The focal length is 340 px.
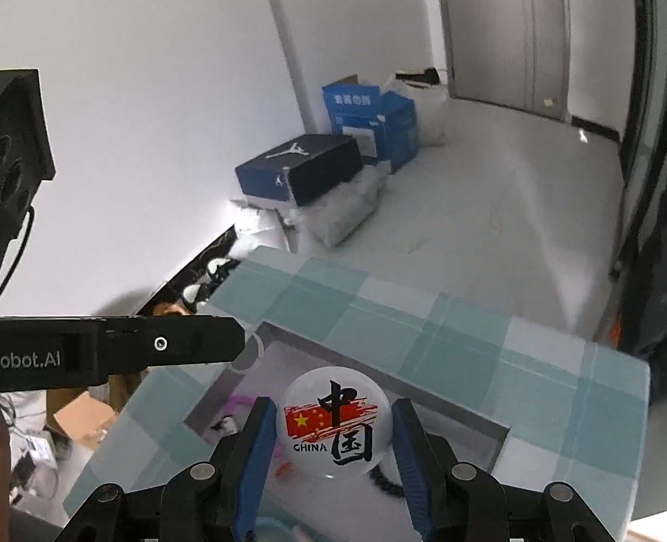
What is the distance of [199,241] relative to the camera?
3.430ft

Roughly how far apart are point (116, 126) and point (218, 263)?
1.767ft

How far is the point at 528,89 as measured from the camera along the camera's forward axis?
5.539ft

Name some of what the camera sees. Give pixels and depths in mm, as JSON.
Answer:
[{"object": "round white china badge", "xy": [333, 424], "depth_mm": 105}]

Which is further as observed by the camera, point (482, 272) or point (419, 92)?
point (419, 92)

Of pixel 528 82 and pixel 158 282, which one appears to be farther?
pixel 528 82

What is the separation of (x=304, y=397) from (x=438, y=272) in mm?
845

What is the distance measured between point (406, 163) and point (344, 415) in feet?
4.61

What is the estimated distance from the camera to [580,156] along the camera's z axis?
130.8 centimetres

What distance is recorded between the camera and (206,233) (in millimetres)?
1056

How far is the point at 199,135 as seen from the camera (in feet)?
3.03

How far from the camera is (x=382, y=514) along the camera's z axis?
0.17 meters

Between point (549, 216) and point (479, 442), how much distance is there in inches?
43.75

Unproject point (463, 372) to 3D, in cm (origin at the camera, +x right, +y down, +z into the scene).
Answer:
(10.1, 7.7, 23.7)

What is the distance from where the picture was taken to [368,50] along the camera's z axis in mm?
1379

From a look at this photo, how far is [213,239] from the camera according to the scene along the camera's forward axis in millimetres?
1084

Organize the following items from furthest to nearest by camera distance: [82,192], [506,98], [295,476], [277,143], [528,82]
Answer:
[506,98] > [528,82] > [277,143] > [82,192] > [295,476]

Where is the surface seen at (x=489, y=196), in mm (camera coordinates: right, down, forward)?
(570, -291, 1126)
